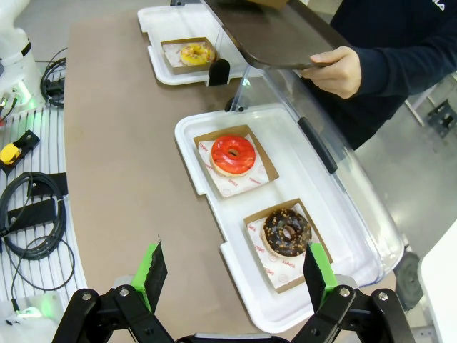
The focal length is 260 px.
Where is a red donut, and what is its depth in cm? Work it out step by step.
Pixel: (232, 151)
Edges: (211, 155), (255, 155)
Apparent span = 255 - 211 = 44 px
Physical span ≈ 8.7 cm
Distance = focal length * physical span / apparent span = 260 * 8.7 / 44 = 51.4 cm
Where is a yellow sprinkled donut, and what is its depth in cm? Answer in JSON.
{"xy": [194, 53], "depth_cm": 65.3}
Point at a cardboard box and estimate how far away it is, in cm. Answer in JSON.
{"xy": [183, 69], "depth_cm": 61.4}
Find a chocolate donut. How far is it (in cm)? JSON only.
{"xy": [286, 232], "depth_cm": 45.0}
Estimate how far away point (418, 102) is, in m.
2.494
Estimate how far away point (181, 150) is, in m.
0.497
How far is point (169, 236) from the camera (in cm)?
43.7
